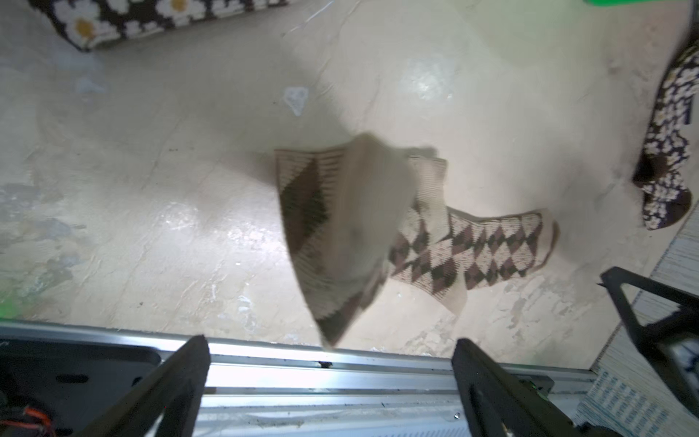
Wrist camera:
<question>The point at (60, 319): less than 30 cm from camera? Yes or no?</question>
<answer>Yes</answer>
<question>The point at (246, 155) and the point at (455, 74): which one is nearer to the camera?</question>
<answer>The point at (246, 155) is in front.</answer>
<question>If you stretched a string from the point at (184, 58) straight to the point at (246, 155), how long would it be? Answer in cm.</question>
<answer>I get 5.6 cm.</answer>
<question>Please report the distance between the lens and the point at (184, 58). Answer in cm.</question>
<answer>The point at (184, 58) sits about 13.2 cm away.</answer>
